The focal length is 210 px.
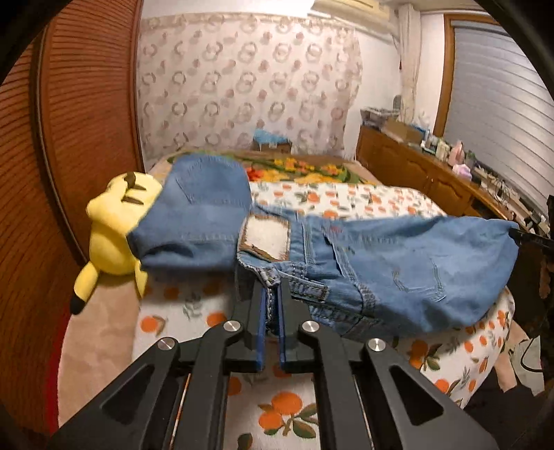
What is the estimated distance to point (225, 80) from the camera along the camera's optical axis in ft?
5.03

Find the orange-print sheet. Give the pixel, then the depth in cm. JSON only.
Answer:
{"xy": [346, 200], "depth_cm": 41.8}

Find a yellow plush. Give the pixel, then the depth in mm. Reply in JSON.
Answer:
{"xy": [110, 235], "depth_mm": 417}

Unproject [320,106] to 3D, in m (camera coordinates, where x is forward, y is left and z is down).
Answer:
(1.793, -0.472, -1.230)

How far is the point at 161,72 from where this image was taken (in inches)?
52.32

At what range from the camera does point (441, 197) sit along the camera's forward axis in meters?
1.13

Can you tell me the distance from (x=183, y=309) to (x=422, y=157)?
1.76 m

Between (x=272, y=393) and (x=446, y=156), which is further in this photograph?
(x=446, y=156)

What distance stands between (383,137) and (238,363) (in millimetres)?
2141

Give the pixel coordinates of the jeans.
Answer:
(398, 262)

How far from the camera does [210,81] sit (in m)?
1.51

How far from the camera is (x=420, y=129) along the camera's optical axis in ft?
4.74

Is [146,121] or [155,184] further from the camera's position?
[146,121]

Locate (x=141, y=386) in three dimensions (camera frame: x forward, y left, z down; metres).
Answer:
(0.045, 0.041, 0.049)

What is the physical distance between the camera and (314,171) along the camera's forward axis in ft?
4.07

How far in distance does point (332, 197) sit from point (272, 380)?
357 mm

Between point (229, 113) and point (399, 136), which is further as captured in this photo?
point (229, 113)

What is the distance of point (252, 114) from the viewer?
5.811ft

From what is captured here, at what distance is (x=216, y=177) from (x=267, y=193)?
0.12 meters

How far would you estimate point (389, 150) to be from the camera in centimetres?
162.4
